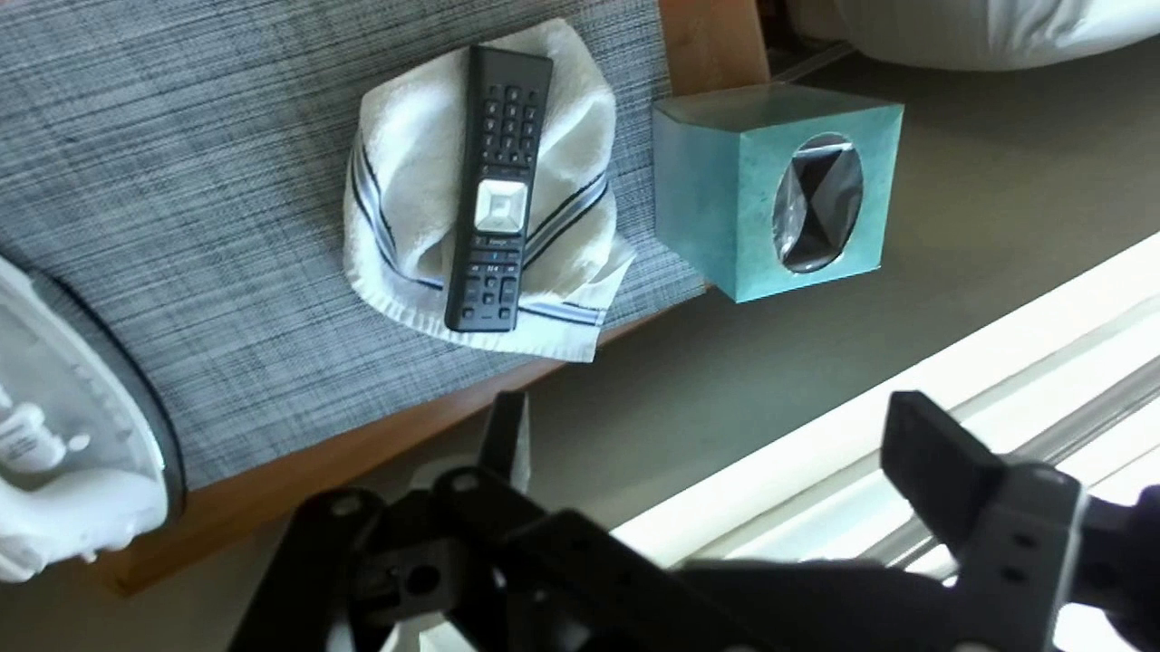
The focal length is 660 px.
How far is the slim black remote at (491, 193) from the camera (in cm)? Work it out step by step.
True size ≈ 18.8 cm
Edge pixels: (472, 331), (512, 51)
Size in the image = √((512 − 472)² + (331 − 51)²) = 283 px
Distance from the camera = focal length × true size ÷ size in the image = 660 × 18.8 ÷ 283 = 43.8 cm
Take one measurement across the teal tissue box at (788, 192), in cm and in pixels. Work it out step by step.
True size ≈ 16.3 cm
Edge pixels: (655, 192), (889, 192)
Size in the image = 889 − 655 = 234 px
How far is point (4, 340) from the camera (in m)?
0.40
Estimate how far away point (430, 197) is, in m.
0.44
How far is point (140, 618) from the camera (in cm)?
55.0
